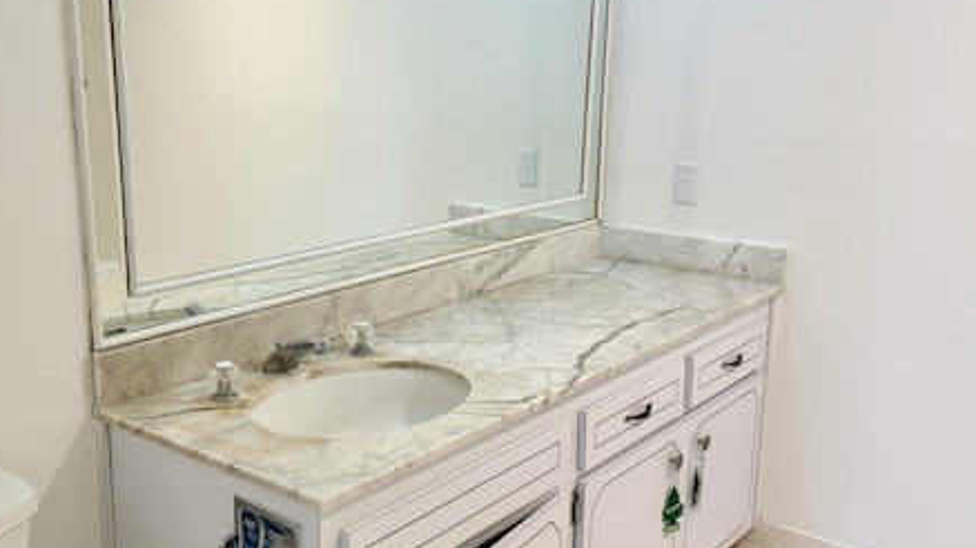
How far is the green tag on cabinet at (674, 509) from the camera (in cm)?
237.9
